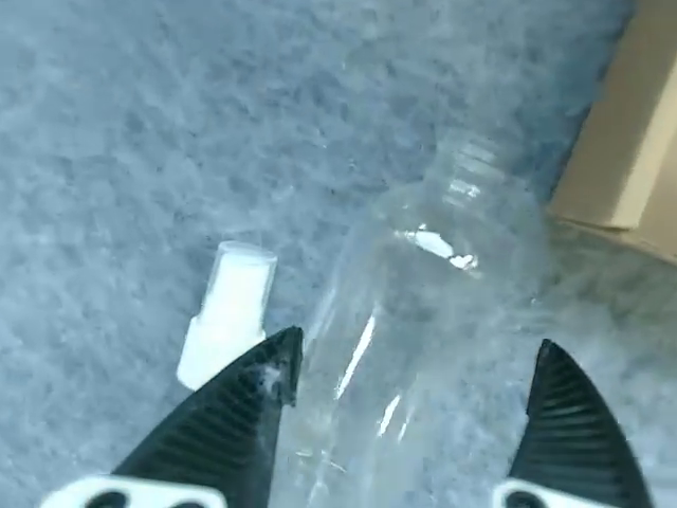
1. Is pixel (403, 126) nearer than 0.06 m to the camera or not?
No.
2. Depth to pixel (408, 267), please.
0.138 m.
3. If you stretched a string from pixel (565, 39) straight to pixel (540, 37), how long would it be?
0.006 m.
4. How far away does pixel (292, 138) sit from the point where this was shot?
0.137 m.
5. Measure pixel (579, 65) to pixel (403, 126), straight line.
0.048 m.
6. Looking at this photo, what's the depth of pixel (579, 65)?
0.125 m.
